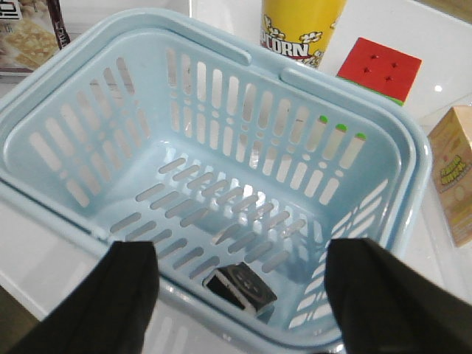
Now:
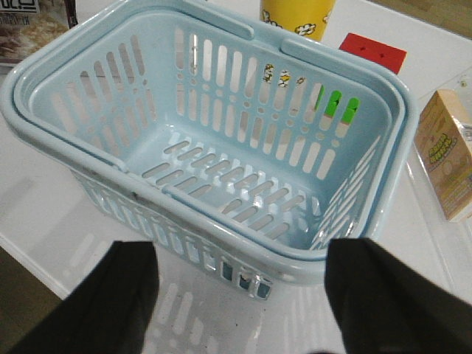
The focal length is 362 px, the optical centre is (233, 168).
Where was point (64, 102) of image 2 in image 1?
[45, 140]
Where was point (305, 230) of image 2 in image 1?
[306, 259]
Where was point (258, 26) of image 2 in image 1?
[256, 52]
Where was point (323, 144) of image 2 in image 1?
[326, 173]
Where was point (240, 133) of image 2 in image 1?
[238, 154]
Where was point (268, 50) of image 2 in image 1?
[266, 78]
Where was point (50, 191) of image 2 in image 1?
hidden
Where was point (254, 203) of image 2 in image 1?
[253, 228]
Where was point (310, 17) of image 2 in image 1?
[315, 24]
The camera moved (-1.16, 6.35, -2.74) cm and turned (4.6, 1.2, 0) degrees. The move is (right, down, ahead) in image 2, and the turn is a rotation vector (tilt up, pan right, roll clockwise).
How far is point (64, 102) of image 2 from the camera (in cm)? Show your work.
Same point in image 1: (45, 140)
Lens distortion: small
Without the rotation = (45, 140) rotated by (-4.6, -1.2, 0) degrees = (36, 169)
Parallax in y = 169 - 102 = 67 px
Pixels from centre = 169 - 168 = 1 px
Depth = (focal length · move down - pixels from centre · move ahead) / parallax = (362 · 6.35 - 1 · (-2.74)) / 67 = (2298.7 - (-2.74)) / 67 = 2301.44 / 67 = 34.3 cm
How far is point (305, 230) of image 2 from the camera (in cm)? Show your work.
Same point in image 1: (306, 259)
Lens distortion: small
Without the rotation = (306, 259) rotated by (-4.6, -1.2, 0) degrees = (300, 290)
Parallax in y = 290 - 230 = 60 px
Pixels from centre = 290 - 168 = 122 px
Depth = (focal length · move down - pixels from centre · move ahead) / parallax = (362 · 6.35 - 122 · (-2.74)) / 60 = (2298.7 - (-334.28)) / 60 = 2632.98 / 60 = 43.9 cm
